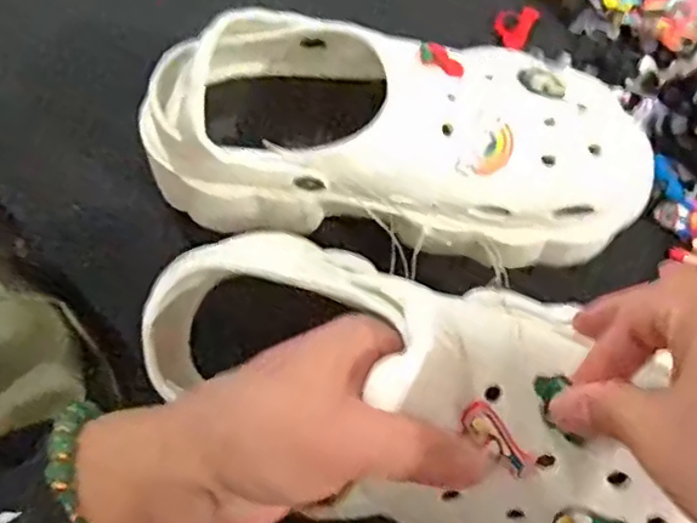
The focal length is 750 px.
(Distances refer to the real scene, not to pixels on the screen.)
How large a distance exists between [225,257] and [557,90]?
194 millimetres

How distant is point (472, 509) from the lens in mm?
308

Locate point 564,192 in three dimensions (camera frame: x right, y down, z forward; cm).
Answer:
(10.8, -3.5, 37.5)

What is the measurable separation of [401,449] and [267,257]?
0.379 ft

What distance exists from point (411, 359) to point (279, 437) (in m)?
0.055

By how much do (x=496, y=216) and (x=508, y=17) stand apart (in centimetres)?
19.3

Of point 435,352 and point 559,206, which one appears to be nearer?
point 435,352

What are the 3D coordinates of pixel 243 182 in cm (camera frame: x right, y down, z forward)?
(-5.5, -4.2, 39.2)

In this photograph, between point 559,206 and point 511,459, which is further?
point 559,206

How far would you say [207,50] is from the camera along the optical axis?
1.193 ft

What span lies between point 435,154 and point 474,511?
160 mm

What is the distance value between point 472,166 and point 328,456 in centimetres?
16.8

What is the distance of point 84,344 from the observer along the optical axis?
0.563 m

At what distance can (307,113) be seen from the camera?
1.510 ft

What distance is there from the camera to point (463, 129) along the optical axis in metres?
0.368

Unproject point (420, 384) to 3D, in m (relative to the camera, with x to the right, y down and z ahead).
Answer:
(0.026, 0.045, 0.274)

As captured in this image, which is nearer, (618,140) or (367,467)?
(367,467)

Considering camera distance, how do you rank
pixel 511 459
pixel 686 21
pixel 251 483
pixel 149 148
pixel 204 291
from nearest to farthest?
pixel 251 483, pixel 511 459, pixel 204 291, pixel 149 148, pixel 686 21

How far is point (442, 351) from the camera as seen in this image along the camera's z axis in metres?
0.275

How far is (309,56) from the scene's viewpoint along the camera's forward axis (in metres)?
0.431

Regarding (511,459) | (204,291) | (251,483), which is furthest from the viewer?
(204,291)

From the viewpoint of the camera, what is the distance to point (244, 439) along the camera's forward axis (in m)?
0.256

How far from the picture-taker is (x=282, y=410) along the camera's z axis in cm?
25.6
